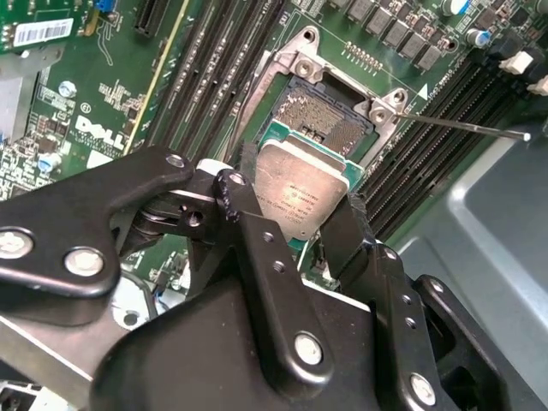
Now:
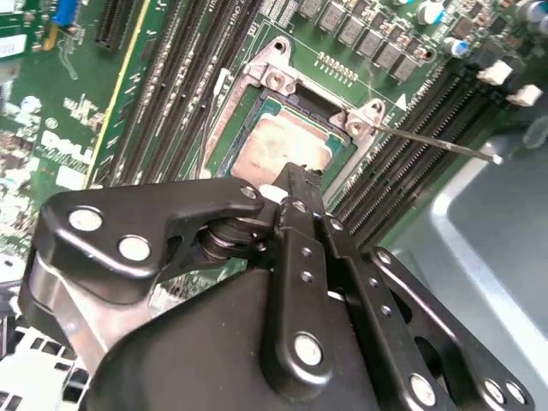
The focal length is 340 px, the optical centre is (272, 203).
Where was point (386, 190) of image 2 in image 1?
[405, 178]
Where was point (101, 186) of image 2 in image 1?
hidden
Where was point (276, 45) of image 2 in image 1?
[306, 34]
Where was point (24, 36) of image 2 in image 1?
[71, 20]
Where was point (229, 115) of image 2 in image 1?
[257, 101]
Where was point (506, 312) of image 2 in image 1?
[526, 291]
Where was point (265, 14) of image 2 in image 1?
[296, 4]
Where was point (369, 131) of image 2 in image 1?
[391, 119]
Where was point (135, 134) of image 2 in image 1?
[166, 120]
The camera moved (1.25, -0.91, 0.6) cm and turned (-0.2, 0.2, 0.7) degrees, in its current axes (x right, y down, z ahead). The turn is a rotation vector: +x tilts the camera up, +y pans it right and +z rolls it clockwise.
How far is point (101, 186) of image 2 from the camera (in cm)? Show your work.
Same point in image 1: hidden, so can't triangulate
Depth by eye ≈ 17.8 cm
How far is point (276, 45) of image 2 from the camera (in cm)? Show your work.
Same point in image 1: (306, 34)
Lens distortion: small
With the camera's turn undone = (306, 34) rotated by (0.2, -0.2, -0.7) degrees = (303, 32)
Shift in x = 303 − 276 = 27 px
Pixels from centre = 303 − 272 = 31 px
Depth = (focal length × move right − pixels from centre × move ahead) / shift = (340 × 1.25 − 31 × 0.6) / 27 = (425 − 18.6) / 27 = 406.4 / 27 = 15.1 cm
